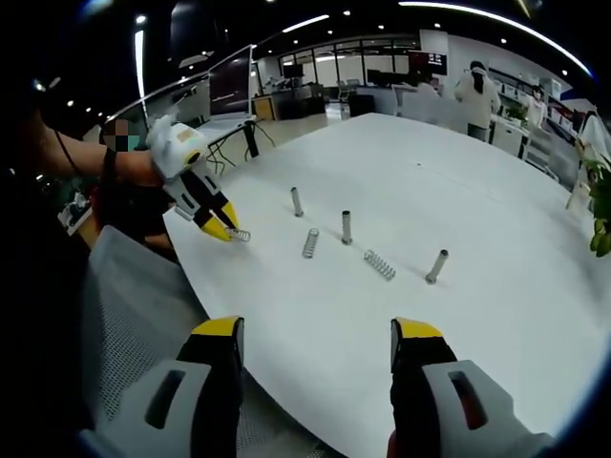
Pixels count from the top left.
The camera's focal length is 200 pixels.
Find the distance between the pins at (346, 226) and the camera. 29.0 cm
Estimate depth: point (319, 84). 419.0 cm
Is point (240, 93) nearer the camera than point (321, 234) is? (Y/N) N
